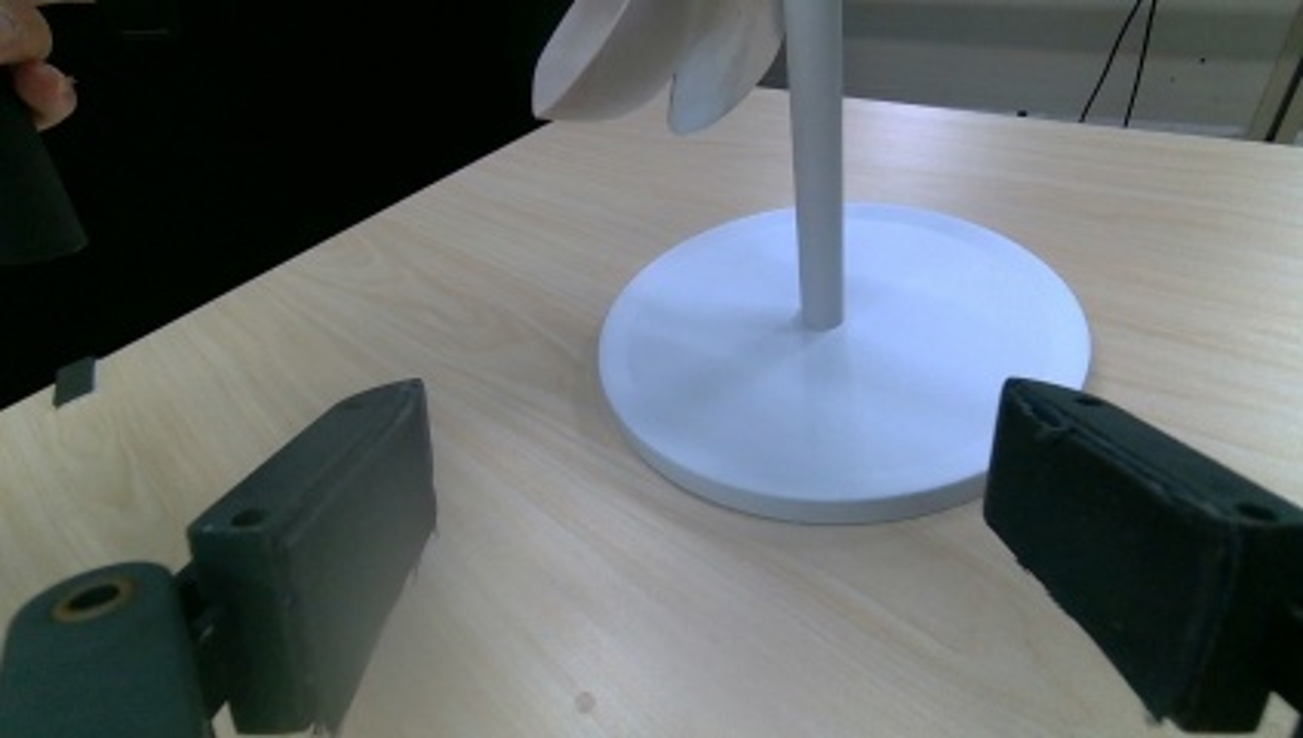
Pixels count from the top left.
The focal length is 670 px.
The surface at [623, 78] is 14.1 cm above the table.
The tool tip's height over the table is 12.2 cm.
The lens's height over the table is 20.0 cm.
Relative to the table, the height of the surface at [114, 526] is 0.0 cm.
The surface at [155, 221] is 1.6 cm above the table.
